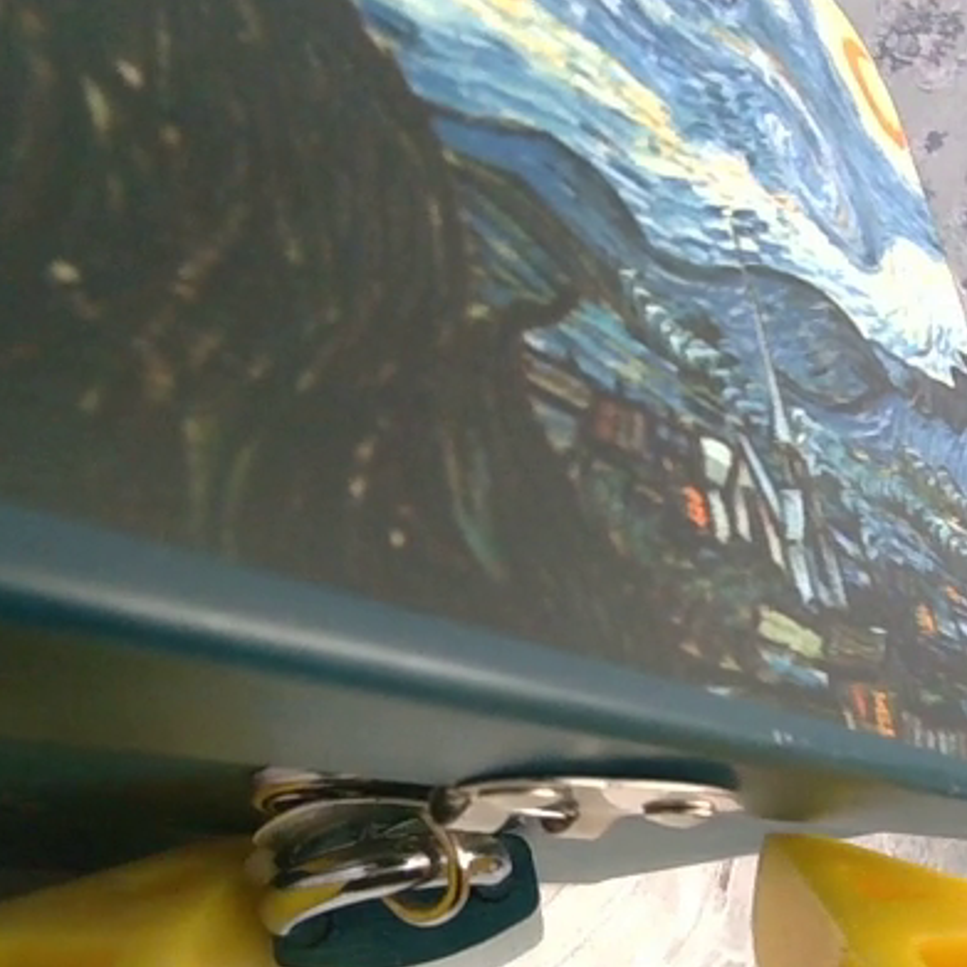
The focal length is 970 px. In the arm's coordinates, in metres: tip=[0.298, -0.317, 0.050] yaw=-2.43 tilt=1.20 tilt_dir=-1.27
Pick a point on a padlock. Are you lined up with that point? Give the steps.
Padlock: pixel (377, 864)
Spot straight below the gripper: (517, 888)
Offset right in the picture ≈ -0.022 m
Offset up in the picture ≈ -0.003 m
Picture right, in the arm's axes = (cos(yaw), sin(yaw)) = (cos(-2.43), sin(-2.43)) = (-0.757, -0.653)
Picture up, in the arm's axes = (-sin(yaw), cos(yaw)) = (0.653, -0.757)
Move = offset right * picture right + offset up * picture up = -0.022 * (-0.757, -0.653) + (-0.003) * (0.653, -0.757) = (0.015, 0.017) m
New position = tip + move = (0.298, -0.317) + (0.015, 0.017) = (0.313, -0.300) m
Distance to move = sqrt(0.015^2 + 0.017^2) = 0.023 m
Lined up (within 0.02 m)? 0.023 >= 0.02, so no
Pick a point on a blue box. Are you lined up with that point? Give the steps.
Blue box: pixel (443, 300)
Spot straight below the gripper: (517, 888)
Offset right in the picture ≈ -0.044 m
Offset up in the picture ≈ 0.018 m
Picture right, in the arm's axes = (cos(yaw), sin(yaw)) = (cos(-2.43), sin(-2.43)) = (-0.757, -0.653)
Picture up, in the arm's axes = (-sin(yaw), cos(yaw)) = (0.653, -0.757)
Move = offset right * picture right + offset up * picture up = -0.044 * (-0.757, -0.653) + 0.018 * (0.653, -0.757) = (0.045, 0.015) m
New position = tip + move = (0.298, -0.317) + (0.045, 0.015) = (0.343, -0.302) m
Distance to move = sqrt(0.045^2 + 0.015^2) = 0.047 m
Lined up (within 0.02 m)? 0.047 >= 0.02, so no
